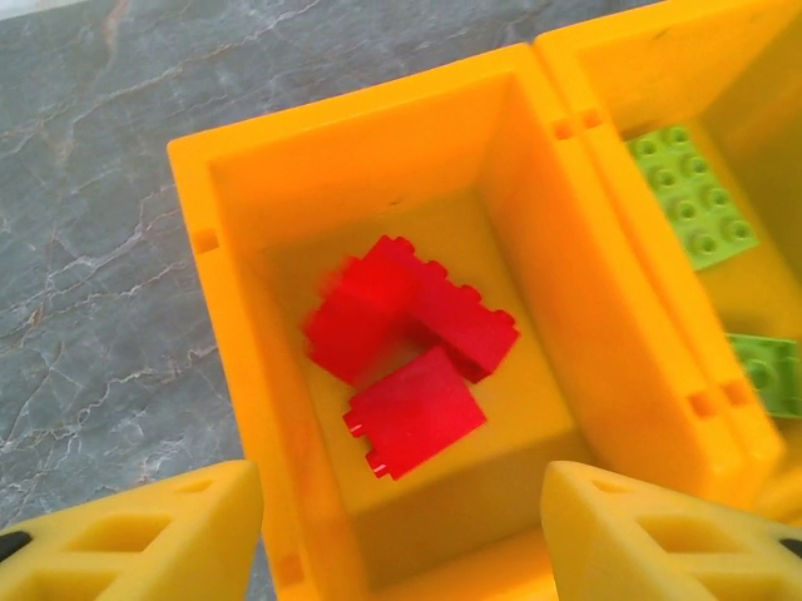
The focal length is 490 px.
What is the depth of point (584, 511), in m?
0.074
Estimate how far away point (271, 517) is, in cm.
11.9
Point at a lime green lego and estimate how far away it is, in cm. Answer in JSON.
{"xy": [711, 228], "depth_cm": 20.3}
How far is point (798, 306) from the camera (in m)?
0.217
